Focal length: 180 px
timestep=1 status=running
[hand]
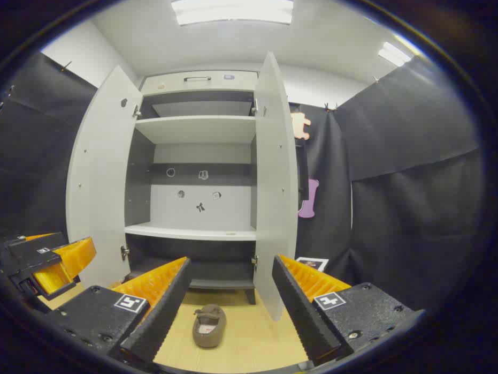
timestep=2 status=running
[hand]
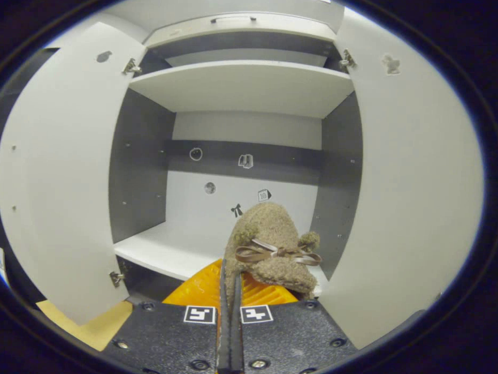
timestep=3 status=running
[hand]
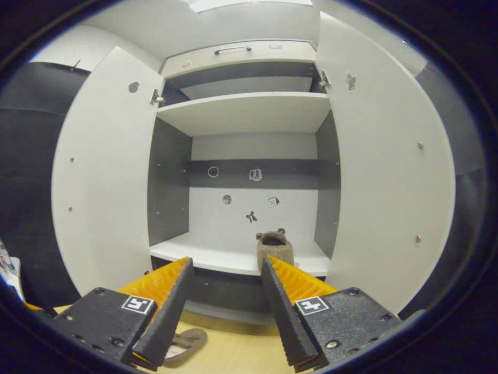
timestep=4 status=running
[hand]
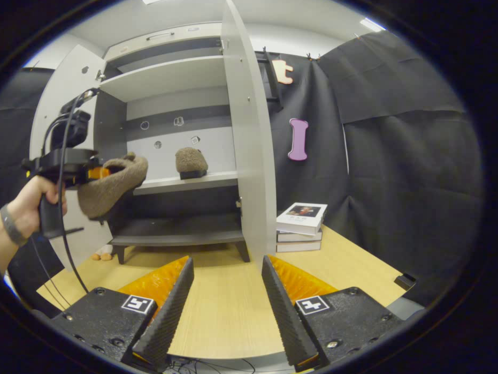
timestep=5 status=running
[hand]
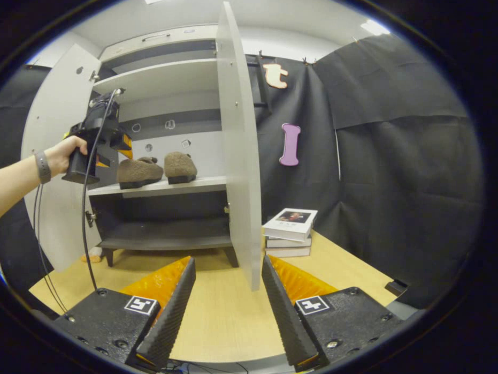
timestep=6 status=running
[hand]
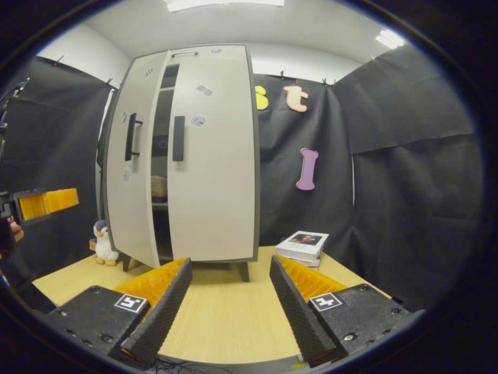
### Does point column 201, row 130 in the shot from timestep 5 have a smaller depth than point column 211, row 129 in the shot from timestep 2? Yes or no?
no

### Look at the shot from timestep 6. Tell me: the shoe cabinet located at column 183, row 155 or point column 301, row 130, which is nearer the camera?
the shoe cabinet located at column 183, row 155

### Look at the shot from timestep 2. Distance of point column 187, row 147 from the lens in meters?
0.534 meters

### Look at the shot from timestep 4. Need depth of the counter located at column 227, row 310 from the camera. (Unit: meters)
0.290 meters

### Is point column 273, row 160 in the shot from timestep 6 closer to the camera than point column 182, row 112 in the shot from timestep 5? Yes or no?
no

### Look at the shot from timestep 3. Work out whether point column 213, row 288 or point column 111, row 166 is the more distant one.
point column 213, row 288

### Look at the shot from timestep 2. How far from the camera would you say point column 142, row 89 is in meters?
0.295 meters

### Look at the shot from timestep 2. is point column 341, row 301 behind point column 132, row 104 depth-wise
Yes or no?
no

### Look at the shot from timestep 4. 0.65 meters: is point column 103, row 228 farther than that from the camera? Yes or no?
no

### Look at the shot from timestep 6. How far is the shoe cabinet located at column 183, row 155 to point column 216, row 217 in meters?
0.215 meters

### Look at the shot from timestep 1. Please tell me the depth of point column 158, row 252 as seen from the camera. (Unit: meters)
0.677 meters

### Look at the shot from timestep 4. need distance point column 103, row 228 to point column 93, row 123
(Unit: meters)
0.415 meters

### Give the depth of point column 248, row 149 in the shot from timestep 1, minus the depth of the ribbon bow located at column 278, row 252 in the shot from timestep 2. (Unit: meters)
0.721 meters

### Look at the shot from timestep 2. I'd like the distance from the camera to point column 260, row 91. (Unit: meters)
0.350 meters

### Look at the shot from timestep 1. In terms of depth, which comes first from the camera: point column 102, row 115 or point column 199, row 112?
point column 102, row 115

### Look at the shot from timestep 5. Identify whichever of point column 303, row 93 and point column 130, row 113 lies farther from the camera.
point column 303, row 93

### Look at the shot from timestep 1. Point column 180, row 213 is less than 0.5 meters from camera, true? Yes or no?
no

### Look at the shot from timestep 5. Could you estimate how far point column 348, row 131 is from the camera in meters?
0.901 meters

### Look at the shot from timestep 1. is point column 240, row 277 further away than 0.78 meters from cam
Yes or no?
no

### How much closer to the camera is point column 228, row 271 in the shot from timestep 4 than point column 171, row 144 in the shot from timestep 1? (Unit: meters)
0.345 meters

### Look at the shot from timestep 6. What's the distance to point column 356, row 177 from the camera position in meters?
0.996 meters

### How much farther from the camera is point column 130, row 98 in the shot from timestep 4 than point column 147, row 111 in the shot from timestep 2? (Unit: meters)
0.185 meters

